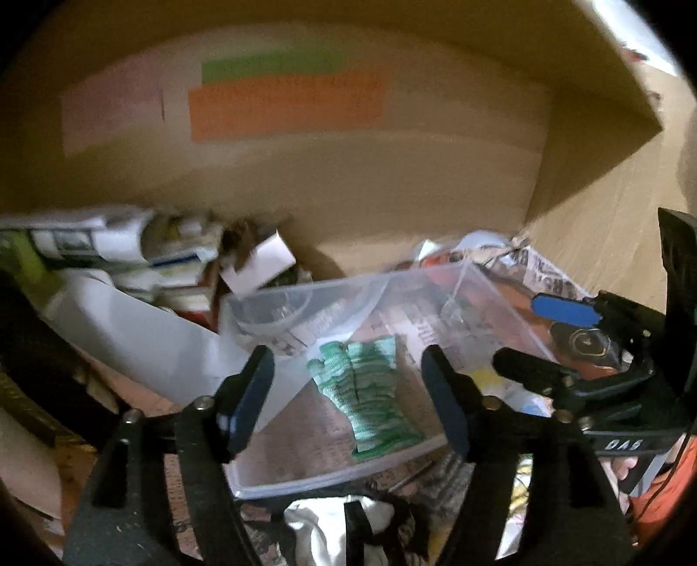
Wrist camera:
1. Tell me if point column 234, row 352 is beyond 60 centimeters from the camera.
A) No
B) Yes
A
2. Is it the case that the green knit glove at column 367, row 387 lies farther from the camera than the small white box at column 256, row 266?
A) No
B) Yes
A
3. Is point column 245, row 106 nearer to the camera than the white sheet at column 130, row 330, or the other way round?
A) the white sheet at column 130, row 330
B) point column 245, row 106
A
